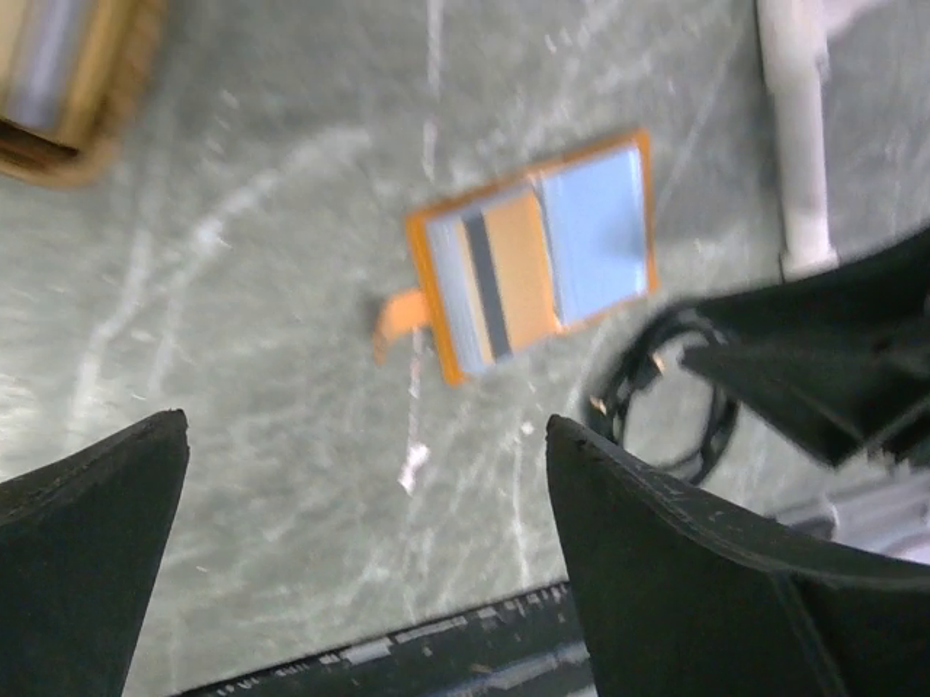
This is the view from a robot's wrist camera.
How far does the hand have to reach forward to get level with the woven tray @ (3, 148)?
about 117 millimetres
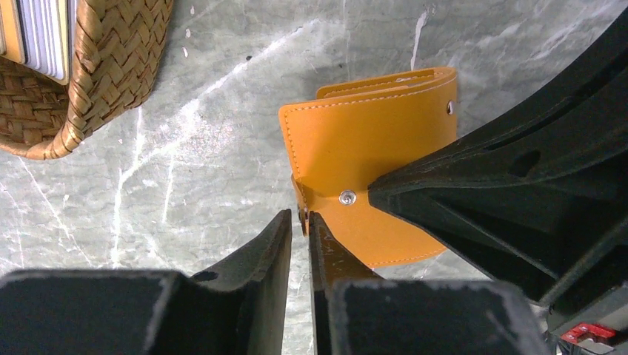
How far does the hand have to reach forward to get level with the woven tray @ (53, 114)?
about 29 millimetres
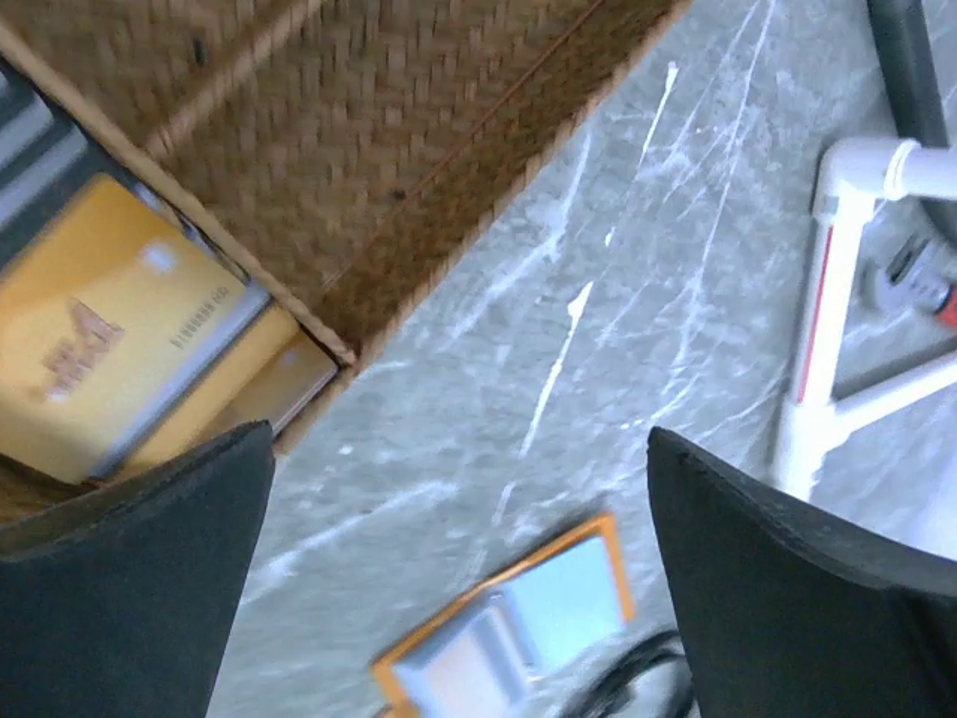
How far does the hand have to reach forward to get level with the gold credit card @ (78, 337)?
about 47 millimetres
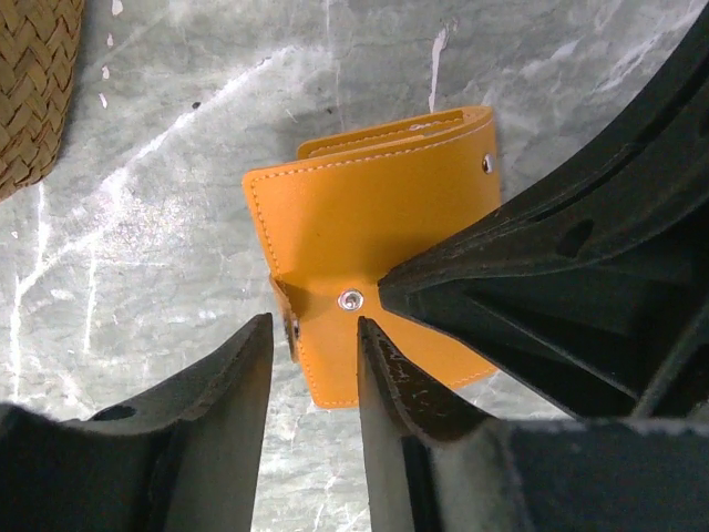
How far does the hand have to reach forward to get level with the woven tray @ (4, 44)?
about 30 millimetres
